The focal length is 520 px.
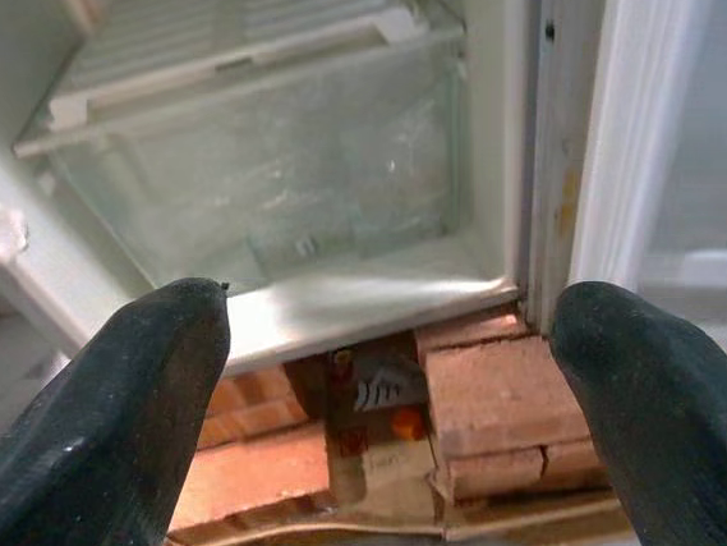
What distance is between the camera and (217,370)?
0.098 metres

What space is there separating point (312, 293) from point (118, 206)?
210 mm

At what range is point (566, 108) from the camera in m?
0.330

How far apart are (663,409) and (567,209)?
33.8cm

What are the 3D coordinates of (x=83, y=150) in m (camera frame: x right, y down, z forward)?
(-0.237, -0.104, 0.439)

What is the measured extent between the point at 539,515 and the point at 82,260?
1.759ft

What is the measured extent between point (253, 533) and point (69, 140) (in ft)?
1.523

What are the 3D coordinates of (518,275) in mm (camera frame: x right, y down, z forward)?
(151, 3, 507)

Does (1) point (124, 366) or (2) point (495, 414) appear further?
(2) point (495, 414)

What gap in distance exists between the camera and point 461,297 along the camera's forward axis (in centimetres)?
52.9

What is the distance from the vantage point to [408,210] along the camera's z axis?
559mm

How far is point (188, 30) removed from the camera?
472mm

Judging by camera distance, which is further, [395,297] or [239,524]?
[239,524]

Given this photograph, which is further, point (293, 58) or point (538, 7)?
point (293, 58)

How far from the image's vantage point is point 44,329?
0.444 m

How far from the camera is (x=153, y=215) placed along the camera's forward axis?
501 mm

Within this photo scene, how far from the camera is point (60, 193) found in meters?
0.457
